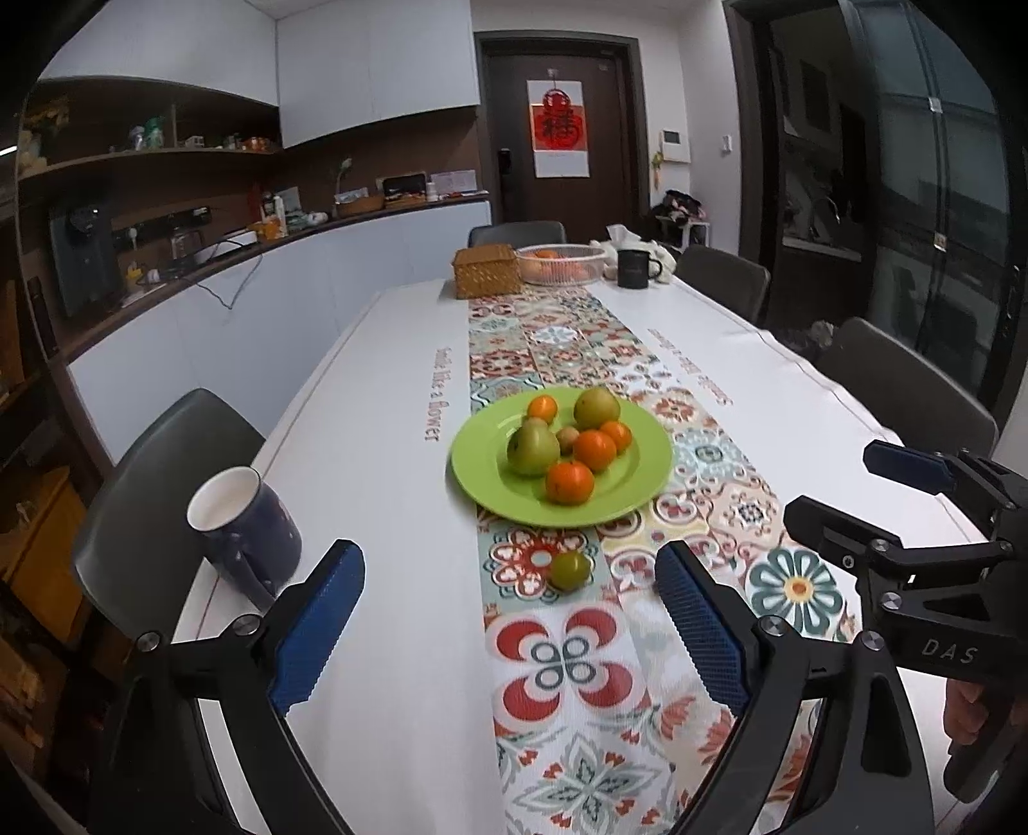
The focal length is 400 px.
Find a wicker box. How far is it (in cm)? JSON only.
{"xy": [487, 270], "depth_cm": 87.7}
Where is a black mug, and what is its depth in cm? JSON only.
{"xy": [633, 269], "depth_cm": 87.8}
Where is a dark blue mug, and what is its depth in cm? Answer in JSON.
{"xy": [245, 530], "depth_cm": 24.4}
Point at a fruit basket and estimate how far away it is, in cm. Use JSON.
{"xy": [563, 264], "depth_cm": 91.0}
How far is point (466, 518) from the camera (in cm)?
34.3
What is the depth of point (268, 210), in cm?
129.7
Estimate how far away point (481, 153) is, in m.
1.746
